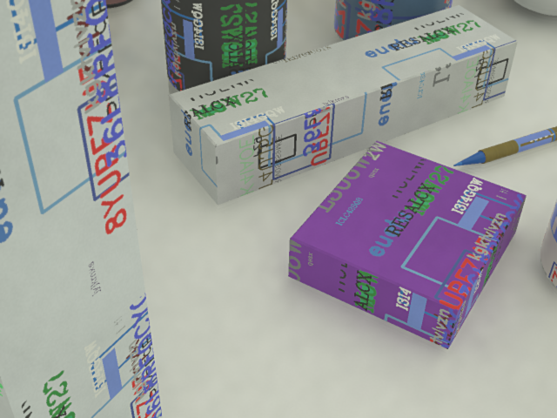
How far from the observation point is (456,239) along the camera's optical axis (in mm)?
348

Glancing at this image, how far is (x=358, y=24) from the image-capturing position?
0.497m

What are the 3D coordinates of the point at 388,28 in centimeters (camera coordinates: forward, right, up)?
(46.0, 6.3, 10.3)

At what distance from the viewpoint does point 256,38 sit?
1.379 feet

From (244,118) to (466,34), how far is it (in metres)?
0.150

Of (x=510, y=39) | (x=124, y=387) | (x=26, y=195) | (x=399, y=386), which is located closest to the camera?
(x=26, y=195)

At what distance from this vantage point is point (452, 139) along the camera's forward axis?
1.459 ft

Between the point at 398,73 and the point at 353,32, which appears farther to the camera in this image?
the point at 353,32

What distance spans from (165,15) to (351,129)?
116 mm

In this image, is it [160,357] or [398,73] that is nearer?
[160,357]

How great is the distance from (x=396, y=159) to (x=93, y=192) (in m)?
0.206

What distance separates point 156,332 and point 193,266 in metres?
0.041

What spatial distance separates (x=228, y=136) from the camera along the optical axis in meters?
0.380

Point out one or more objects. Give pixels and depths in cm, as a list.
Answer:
- box (336, 100): 40.4 cm

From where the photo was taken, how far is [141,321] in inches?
10.31

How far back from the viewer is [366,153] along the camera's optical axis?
1.288 feet

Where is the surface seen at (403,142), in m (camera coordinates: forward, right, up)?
(0.442, 0.069, 0.037)

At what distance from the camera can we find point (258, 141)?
388 mm
